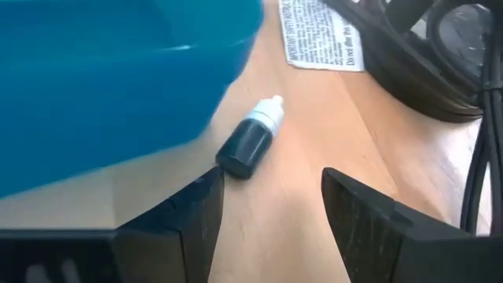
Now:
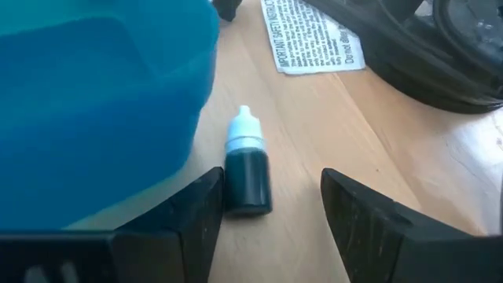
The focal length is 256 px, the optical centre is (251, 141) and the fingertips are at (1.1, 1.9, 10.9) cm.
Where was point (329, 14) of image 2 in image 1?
[338, 20]
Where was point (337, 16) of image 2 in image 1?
[345, 23]
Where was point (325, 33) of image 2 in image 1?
[332, 36]
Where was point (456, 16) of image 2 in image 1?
[445, 35]
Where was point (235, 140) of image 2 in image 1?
[250, 113]
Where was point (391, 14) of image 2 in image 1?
[392, 26]
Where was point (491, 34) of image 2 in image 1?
[472, 55]
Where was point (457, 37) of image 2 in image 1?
[445, 52]
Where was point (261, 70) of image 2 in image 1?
[273, 60]
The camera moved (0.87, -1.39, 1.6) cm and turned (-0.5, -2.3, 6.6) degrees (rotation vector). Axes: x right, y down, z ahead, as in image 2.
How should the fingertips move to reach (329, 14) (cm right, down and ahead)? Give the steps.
Same point in image 1: (338, 20)
Lens distortion: small
With the camera's turn undone = (338, 20) rotated by (0.5, 2.3, -6.6) degrees = (335, 6)
Disparity in y = 6 - 14 = -8 px, too small to triangulate
Depth ≈ 16.0 cm
Right of the camera = (x - centre x) · depth / focal length = (329 - 251) · 16.0 / 256 = 4.9 cm
Down from the camera = (y - centre y) · depth / focal length = (14 - 141) · 16.0 / 256 = -7.9 cm
From the fingertips = (right, down, depth) - fingertips = (4.9, -7.9, 16.0) - (1.1, 1.9, 10.9) = (3.8, -9.8, 5.1) cm
Is that point where the fingertips would close? no
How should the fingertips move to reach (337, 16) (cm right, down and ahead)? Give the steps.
Same point in image 1: (345, 23)
Lens distortion: small
With the camera's turn undone = (345, 23) rotated by (0.5, 2.3, -6.6) degrees = (343, 8)
Disparity in y = 8 - 16 = -8 px, too small to triangulate
Depth ≈ 16.0 cm
Right of the camera ≈ 5.5 cm
Down from the camera ≈ -7.9 cm
From the fingertips = (right, down, depth) - fingertips = (5.5, -7.9, 16.0) - (1.1, 1.9, 10.9) = (4.4, -9.8, 5.1) cm
Is that point where the fingertips would close? no
